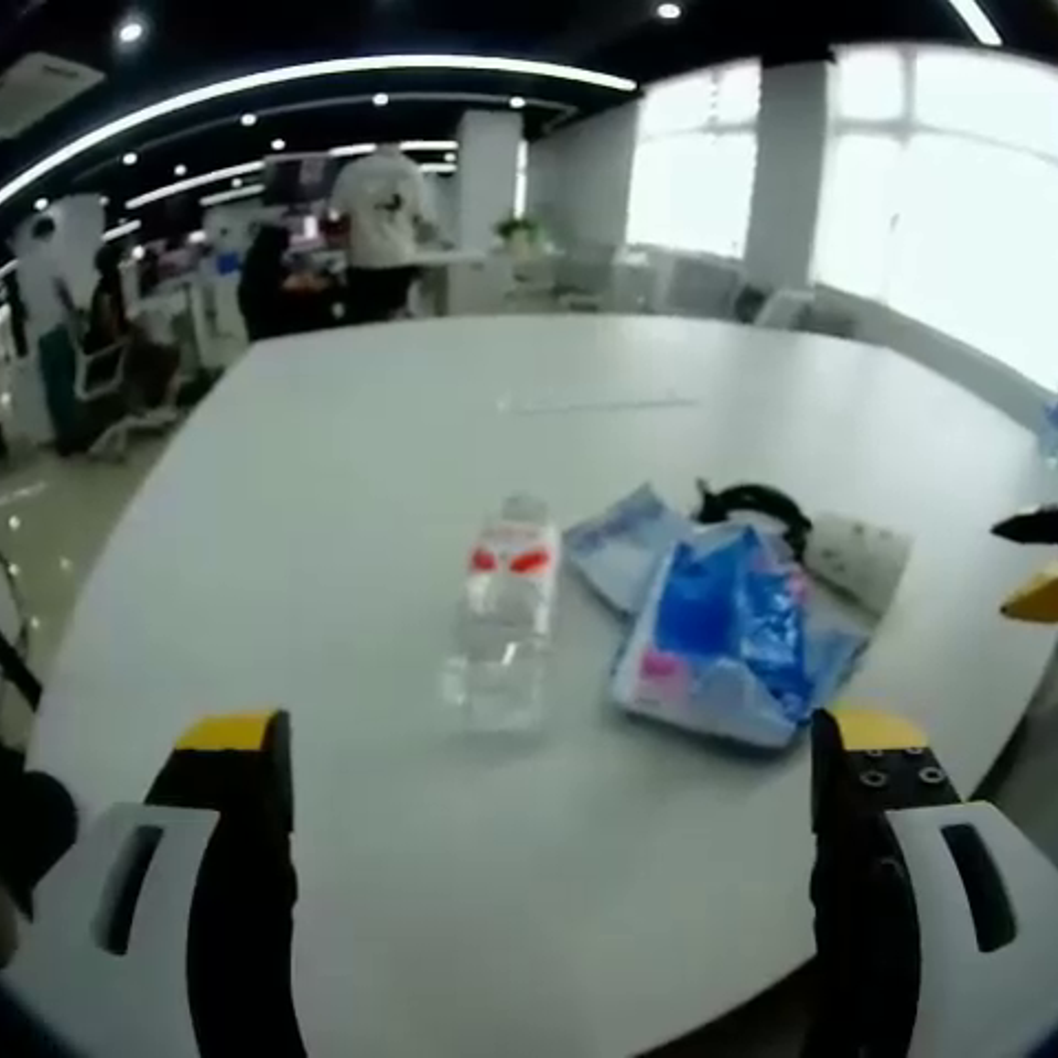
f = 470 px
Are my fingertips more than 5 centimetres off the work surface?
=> Yes.
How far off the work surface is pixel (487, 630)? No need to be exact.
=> 4 centimetres.
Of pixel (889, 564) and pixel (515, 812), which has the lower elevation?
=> Pixel (515, 812).
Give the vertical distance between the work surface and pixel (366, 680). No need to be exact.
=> 0 centimetres.
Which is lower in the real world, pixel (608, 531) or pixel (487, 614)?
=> Pixel (608, 531).
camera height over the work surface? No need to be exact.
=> 22 centimetres.
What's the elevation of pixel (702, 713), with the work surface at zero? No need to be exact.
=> 3 centimetres.
